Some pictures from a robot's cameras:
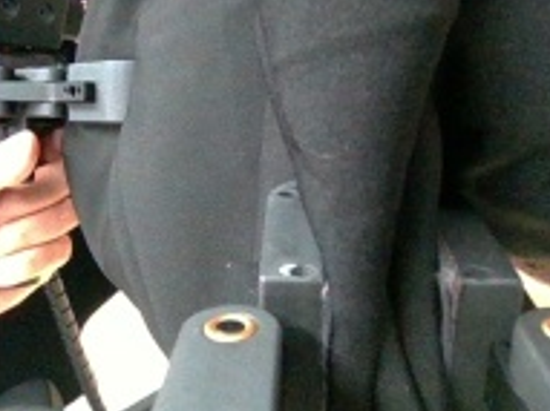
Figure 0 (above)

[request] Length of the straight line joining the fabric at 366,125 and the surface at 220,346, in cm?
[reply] 3.1 centimetres
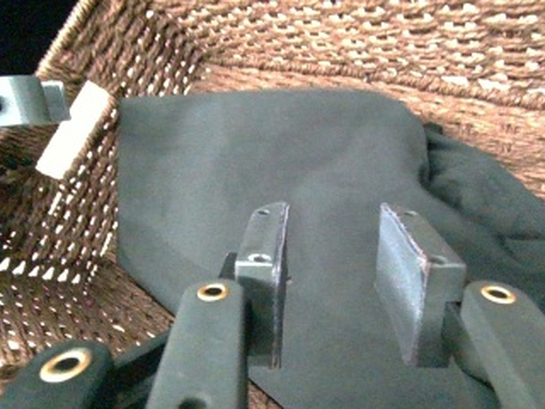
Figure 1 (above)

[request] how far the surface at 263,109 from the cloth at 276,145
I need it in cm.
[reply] 2.4 centimetres
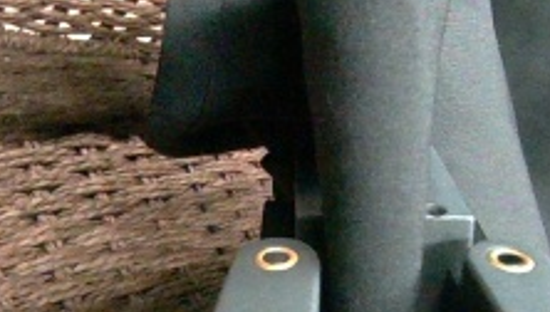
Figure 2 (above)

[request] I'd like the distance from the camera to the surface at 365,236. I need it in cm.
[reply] 6.9 centimetres
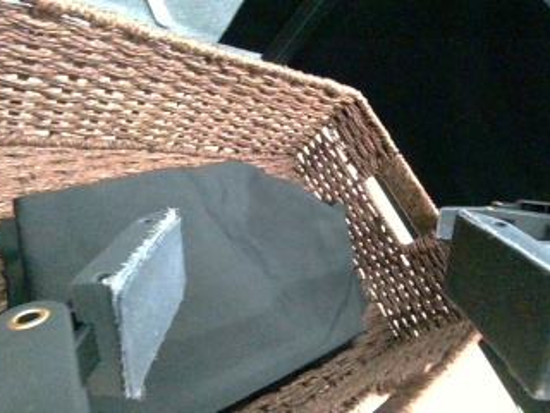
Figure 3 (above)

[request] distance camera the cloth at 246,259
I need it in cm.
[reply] 26.6 centimetres
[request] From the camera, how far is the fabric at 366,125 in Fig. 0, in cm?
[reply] 7.6 centimetres
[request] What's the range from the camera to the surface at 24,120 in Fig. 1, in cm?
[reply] 19.1 centimetres
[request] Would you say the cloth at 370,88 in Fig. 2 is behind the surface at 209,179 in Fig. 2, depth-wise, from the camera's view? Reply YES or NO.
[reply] NO
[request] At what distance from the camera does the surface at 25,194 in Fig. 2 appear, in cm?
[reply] 22.0 centimetres
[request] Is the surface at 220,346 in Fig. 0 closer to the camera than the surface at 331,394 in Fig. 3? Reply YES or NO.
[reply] YES
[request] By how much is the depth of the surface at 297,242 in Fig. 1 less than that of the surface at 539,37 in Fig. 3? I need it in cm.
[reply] 85.9 centimetres
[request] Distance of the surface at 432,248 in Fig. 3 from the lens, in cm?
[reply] 35.8 centimetres
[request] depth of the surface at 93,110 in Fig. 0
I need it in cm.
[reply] 24.3 centimetres
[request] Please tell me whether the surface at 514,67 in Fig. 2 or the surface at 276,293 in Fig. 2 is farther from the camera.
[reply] The surface at 514,67 in Fig. 2
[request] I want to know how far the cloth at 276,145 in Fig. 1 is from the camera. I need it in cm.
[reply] 21.2 centimetres
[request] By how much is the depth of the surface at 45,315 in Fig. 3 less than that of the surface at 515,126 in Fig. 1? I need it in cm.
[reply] 13.2 centimetres
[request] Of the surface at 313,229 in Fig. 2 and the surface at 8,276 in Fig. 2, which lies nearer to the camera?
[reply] The surface at 313,229 in Fig. 2
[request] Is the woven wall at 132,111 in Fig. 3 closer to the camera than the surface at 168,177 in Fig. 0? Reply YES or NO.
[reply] NO
